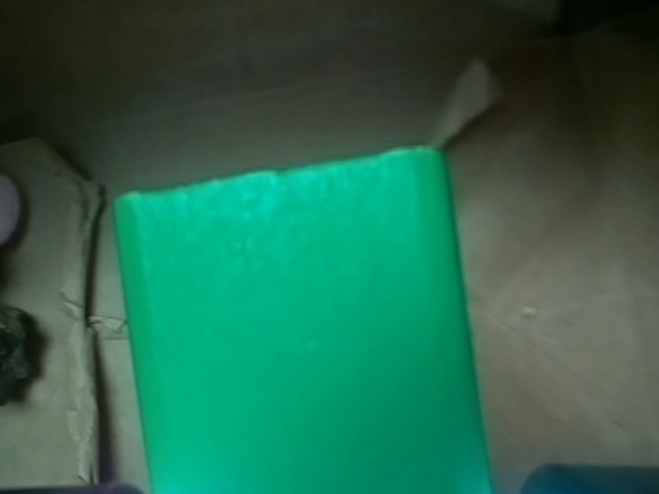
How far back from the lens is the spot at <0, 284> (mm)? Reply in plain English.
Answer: Roughly 163 mm.
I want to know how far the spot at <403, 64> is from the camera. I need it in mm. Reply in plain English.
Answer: About 171 mm from the camera.
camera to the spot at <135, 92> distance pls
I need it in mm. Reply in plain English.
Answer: Somewhere near 166 mm.
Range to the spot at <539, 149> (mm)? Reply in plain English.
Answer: Roughly 171 mm from the viewpoint.
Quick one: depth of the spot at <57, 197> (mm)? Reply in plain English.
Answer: It's about 167 mm away.
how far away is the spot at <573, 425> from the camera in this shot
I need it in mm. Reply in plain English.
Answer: Close to 155 mm.
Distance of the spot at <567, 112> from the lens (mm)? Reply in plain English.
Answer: About 172 mm from the camera.
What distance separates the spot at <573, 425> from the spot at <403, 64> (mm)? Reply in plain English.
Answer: Approximately 111 mm.
